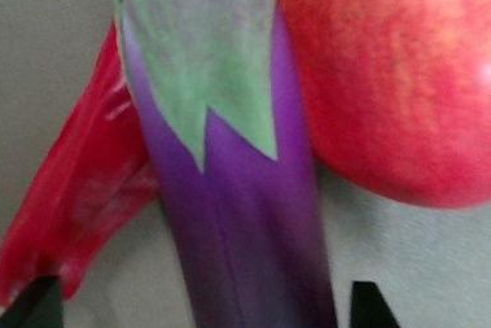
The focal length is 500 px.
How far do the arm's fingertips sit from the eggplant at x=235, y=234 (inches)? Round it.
3
